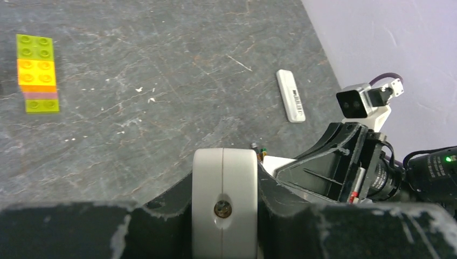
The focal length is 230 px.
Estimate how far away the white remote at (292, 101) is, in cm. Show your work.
True size ≈ 13.2 cm
Opposite edges: (283, 70), (298, 122)
Size in the image = √((298 - 283)² + (122 - 70)²) = 54 px
Depth = focal length · true size / size in the image = 230 · 13.2 / 54 = 56.2 cm
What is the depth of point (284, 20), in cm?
66.4
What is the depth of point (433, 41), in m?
0.562
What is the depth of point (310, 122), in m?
0.578
